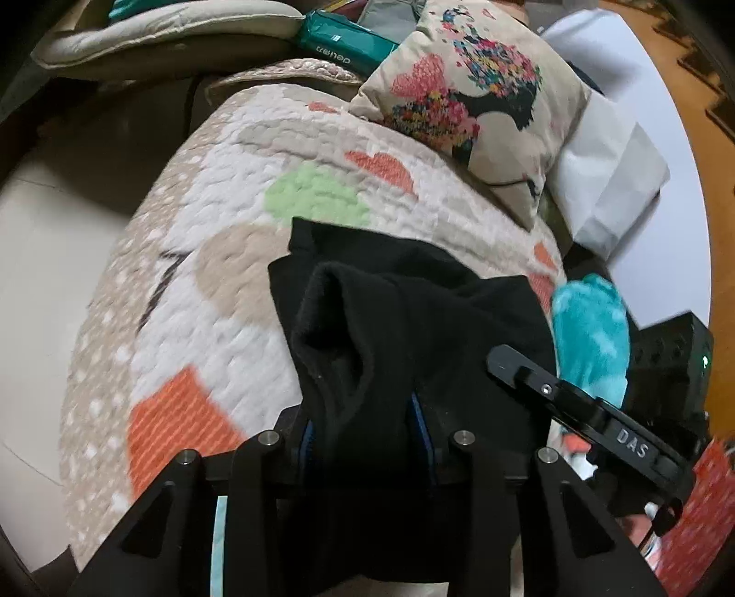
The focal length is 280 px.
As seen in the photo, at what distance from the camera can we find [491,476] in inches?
2.49

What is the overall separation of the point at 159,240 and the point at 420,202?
26.0 cm

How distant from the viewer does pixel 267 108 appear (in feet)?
0.84

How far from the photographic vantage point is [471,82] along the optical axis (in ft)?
0.93

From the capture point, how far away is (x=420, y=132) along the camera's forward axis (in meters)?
0.35

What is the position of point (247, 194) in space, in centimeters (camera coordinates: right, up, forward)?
(-9.6, 9.1, 19.9)

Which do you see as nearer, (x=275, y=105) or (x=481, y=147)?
(x=275, y=105)

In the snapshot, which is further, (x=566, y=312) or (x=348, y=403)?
(x=566, y=312)

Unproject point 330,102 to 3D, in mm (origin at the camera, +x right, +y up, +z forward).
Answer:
(-52, 292, 319)

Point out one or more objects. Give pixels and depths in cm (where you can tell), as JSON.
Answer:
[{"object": "teal cloth", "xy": [588, 340], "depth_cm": 31.9}, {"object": "black pants", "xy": [414, 321]}, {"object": "floor", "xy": [46, 256]}, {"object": "printed cushion", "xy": [478, 100], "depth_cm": 29.9}, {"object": "white pillow", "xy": [607, 160]}]

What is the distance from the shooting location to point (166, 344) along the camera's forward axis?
13.6 cm

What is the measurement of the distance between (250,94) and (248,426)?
373 millimetres

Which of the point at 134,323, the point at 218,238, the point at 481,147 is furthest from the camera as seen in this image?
the point at 481,147

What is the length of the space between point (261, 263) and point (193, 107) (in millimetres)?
511

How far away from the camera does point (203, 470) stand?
0.217 ft

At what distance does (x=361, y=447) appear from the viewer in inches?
3.82

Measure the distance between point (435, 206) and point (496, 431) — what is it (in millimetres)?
255

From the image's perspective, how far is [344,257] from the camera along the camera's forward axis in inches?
7.54
